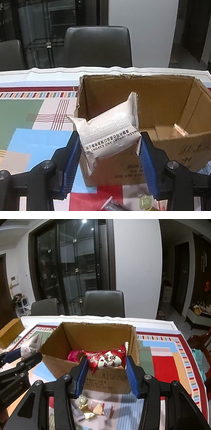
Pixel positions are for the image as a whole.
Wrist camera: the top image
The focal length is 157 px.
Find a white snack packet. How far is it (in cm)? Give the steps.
Location: (109, 130)
Edge pixels: (81, 146), (138, 122)
Apparent size = sqrt((138 - 81)^2 + (146 - 122)^2) = 62 px
True size ≈ 4.2 cm
Depth = focal length * true size / apparent size = 157 * 4.2 / 62 = 10.6 cm
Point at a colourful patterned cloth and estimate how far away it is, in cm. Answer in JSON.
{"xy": [4, 121], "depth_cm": 37.7}
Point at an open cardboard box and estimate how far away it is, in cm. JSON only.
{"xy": [196, 152], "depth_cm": 19.4}
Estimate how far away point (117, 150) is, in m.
0.103
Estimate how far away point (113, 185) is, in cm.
25.7
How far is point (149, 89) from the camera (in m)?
0.299
